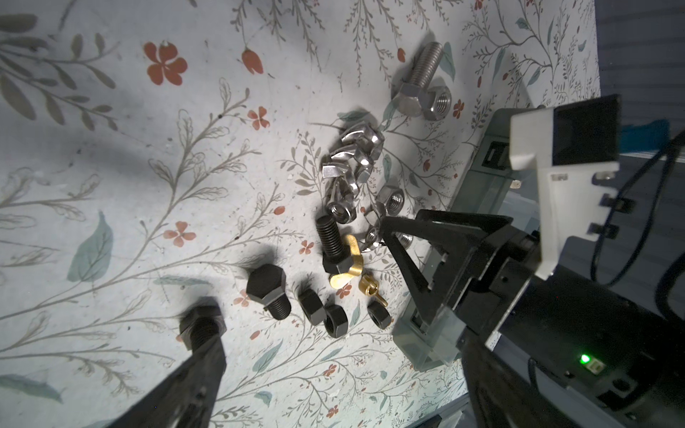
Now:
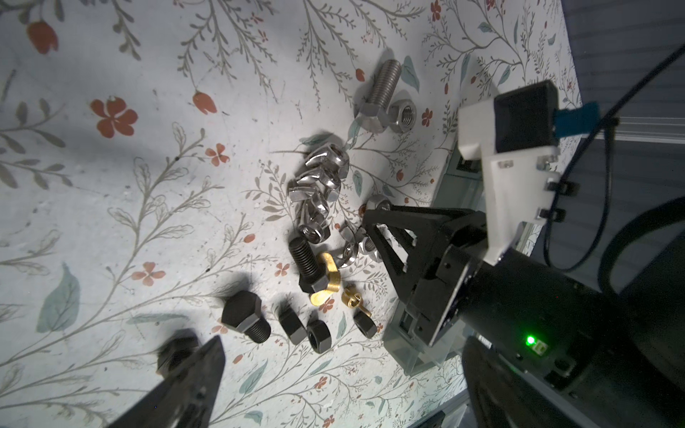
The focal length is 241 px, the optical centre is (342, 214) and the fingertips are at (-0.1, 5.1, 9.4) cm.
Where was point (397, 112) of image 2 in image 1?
[434, 98]
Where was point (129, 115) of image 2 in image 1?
[179, 64]
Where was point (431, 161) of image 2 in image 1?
[457, 154]
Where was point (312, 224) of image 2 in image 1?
[342, 202]
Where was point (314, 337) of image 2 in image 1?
[331, 321]
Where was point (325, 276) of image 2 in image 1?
[350, 258]
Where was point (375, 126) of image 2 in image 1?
[412, 109]
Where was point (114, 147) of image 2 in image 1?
[161, 96]
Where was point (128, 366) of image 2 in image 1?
[150, 328]
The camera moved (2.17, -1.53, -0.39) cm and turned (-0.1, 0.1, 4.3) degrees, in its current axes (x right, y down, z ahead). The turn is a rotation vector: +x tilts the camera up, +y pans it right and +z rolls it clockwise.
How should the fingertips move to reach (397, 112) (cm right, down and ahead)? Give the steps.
Same point in image 1: (434, 98)
Lens distortion: small
Without the rotation = (434, 98) rotated by (0.1, -0.1, -4.3) degrees = (425, 91)
Disparity in x = 425 − 397 = 28 px
Pixels from centre = 425 − 342 = 83 px
Depth = (focal length × move right − pixels from centre × move ahead) / disparity = (241 × 2.17 − 83 × (-0.39)) / 28 = (522.97 − (-32.37)) / 28 = 555.34 / 28 = 19.8 cm
Right of the camera ≈ 4.5 cm
Down from the camera ≈ -7.8 cm
From the fingertips = (right, down, depth) − fingertips = (4.5, -7.8, 19.8) − (-0.1, 5.1, 9.4) = (4.6, -12.9, 10.4) cm
If I closed now, would that point be between the fingertips? no
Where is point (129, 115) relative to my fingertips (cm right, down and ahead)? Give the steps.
Same point in image 1: (179, 64)
Lens distortion: small
Without the rotation = (179, 64) rotated by (0.1, -0.1, -4.3) degrees = (167, 76)
Disparity in y = 76 − 115 = -39 px
Pixels from centre = 76 − 214 = -138 px
Depth = (focal length × move down − pixels from centre × move ahead) / disparity = (241 × (-1.53) − (-138) × (-0.39)) / (-39) = (-368.73 − 53.82) / (-39) = -422.55 / (-39) = 10.8 cm
Right of the camera ≈ -9.6 cm
Down from the camera ≈ -4.2 cm
From the fingertips = (right, down, depth) − fingertips = (-9.6, -4.2, 10.8) − (-0.1, 5.1, 9.4) = (-9.5, -9.3, 1.4) cm
If I closed now, would that point be between the fingertips? no
